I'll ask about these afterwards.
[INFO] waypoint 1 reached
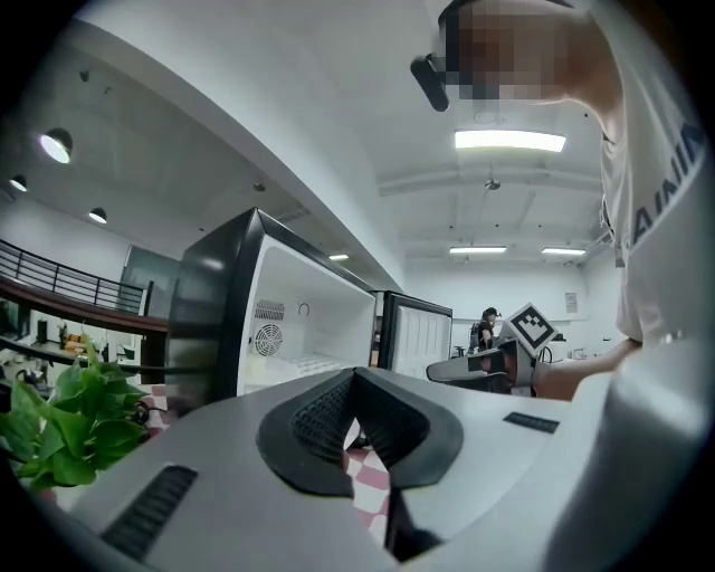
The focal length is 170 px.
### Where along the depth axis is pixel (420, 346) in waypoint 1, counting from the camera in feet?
about 2 feet

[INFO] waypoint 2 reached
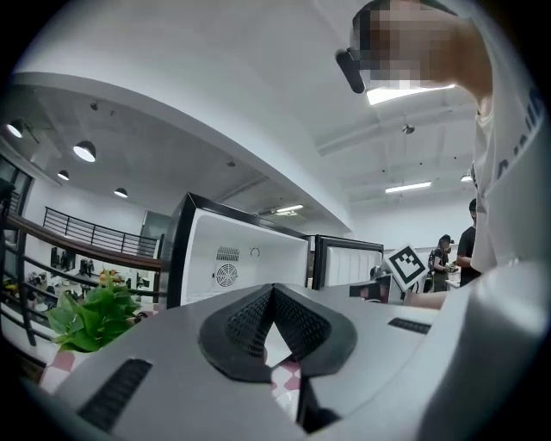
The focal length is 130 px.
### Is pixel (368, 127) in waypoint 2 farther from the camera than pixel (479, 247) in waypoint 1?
no

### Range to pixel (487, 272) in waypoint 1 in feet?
about 13 feet

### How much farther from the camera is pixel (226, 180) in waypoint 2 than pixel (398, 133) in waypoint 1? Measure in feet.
5 feet

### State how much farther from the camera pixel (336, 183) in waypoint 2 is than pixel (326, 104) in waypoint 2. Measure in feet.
about 5 feet

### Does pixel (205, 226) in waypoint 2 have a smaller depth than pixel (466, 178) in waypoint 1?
yes

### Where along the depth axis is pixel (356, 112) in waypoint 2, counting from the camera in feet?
about 6 feet

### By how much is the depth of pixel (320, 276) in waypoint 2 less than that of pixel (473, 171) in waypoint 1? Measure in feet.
5 feet

